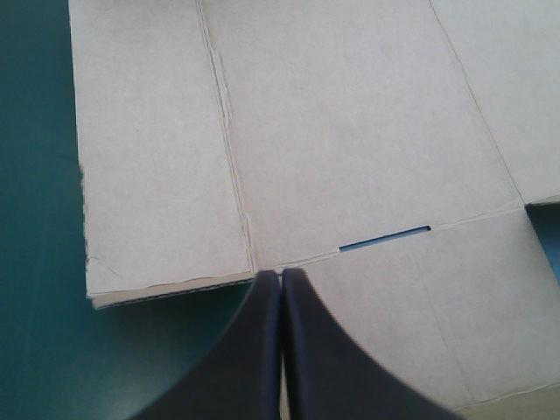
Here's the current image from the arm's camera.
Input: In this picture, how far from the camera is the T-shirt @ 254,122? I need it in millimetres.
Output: no T-shirt in this image
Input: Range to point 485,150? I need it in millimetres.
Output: 289 millimeters
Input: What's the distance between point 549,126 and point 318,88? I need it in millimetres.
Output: 156 millimeters
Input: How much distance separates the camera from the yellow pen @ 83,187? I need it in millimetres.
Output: not visible
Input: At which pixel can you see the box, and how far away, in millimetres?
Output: 350,131, 302 millimeters
